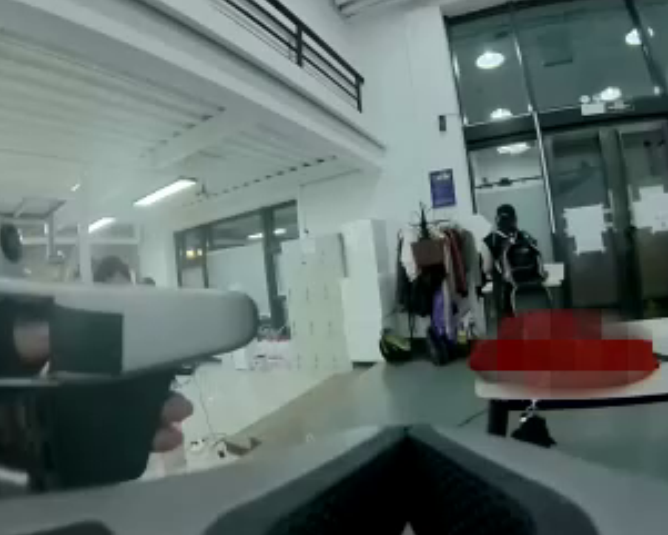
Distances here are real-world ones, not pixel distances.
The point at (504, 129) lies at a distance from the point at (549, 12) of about 192.0 centimeters.
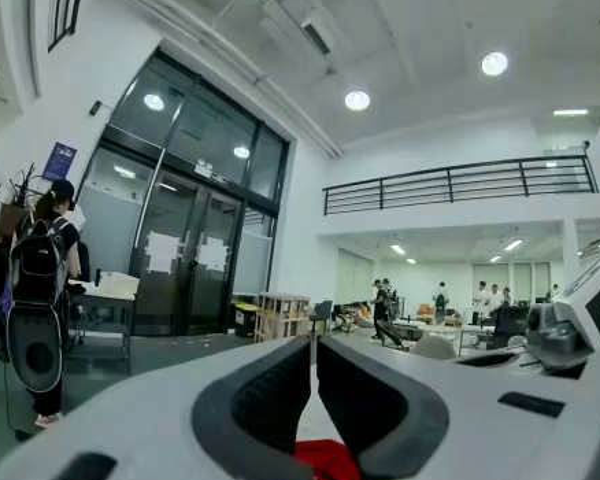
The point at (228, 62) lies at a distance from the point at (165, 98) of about 133.9 centimeters.
